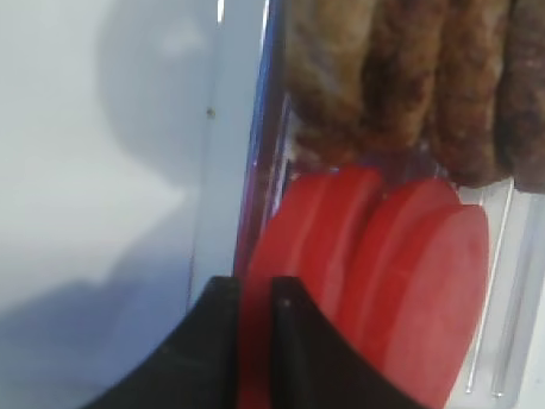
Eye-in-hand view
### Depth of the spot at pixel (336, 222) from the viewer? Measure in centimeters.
14.0

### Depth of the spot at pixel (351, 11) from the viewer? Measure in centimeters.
10.2

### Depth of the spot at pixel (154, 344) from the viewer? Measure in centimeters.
18.7

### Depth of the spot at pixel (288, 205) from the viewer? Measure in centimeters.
13.8

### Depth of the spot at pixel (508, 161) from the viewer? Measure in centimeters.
16.5

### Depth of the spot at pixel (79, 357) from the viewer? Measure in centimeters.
18.1

